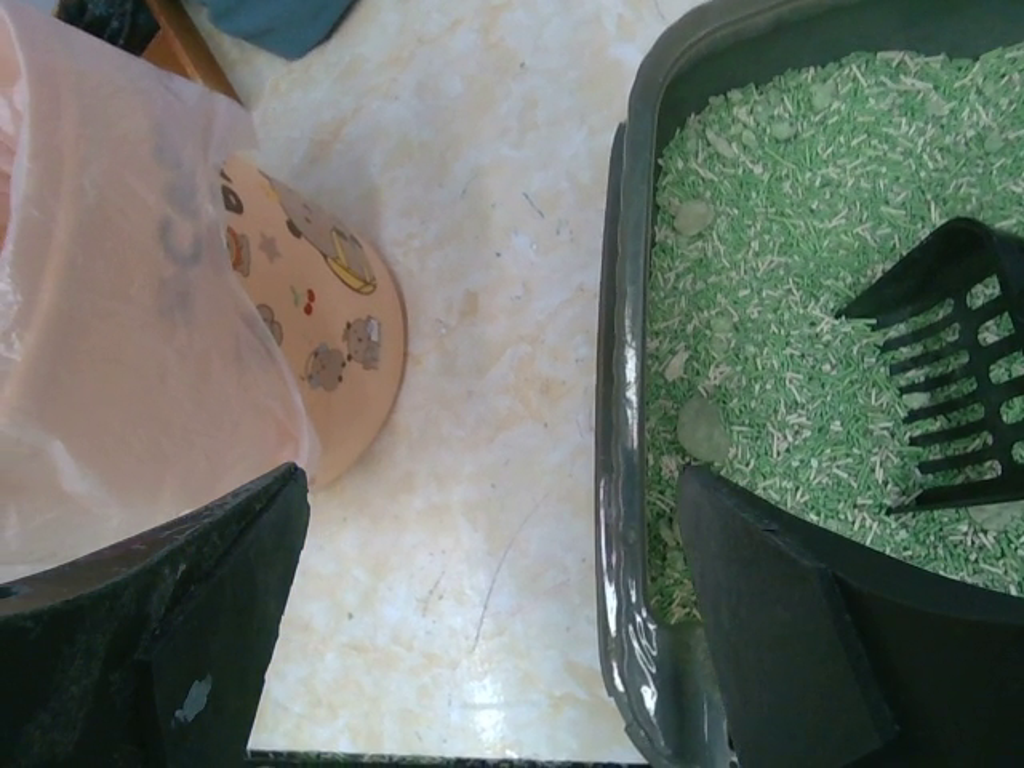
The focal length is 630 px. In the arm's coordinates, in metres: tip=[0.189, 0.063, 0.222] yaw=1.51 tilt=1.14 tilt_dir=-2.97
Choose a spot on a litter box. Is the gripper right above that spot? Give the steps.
Litter box: pixel (674, 679)
Where the gripper would land: (638, 495)
Gap right in the picture ≈ 0.009 m
Gap up in the picture ≈ -0.073 m
Picture right, in the arm's axes = (cos(yaw), sin(yaw)) = (cos(1.51), sin(1.51)) = (0.061, 0.998)
Picture up, in the arm's axes = (-sin(yaw), cos(yaw)) = (-0.998, 0.061)
Move = gap right × picture right + gap up × picture up = 0.009 × (0.061, 0.998) + (-0.073) × (-0.998, 0.061) = (0.073, 0.005) m
Target = tip + move = (0.189, 0.063) + (0.073, 0.005) = (0.262, 0.068) m
Length of the move = √(0.073² + 0.005²) = 0.073 m
Lined up (within 0.02 m)? 0.073 ≥ 0.02, so no
